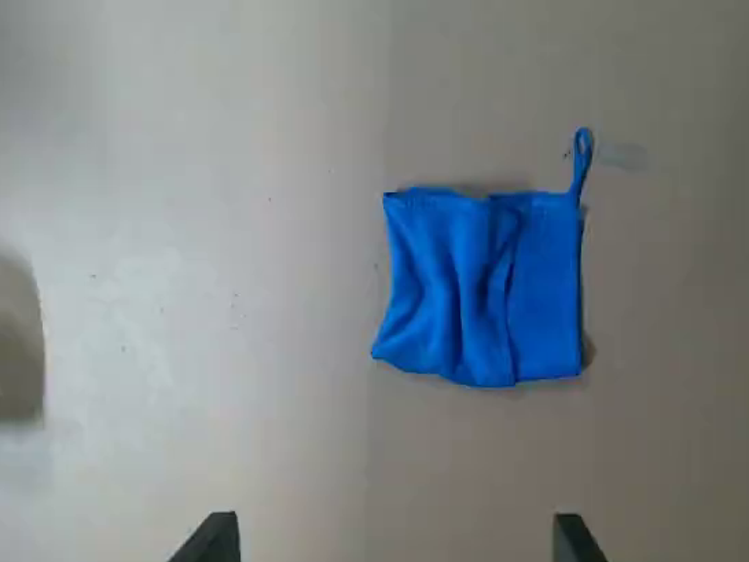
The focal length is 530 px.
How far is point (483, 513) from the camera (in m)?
0.463
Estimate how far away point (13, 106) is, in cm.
39.7
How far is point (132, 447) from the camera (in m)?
0.462
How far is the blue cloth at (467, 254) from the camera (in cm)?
40.0
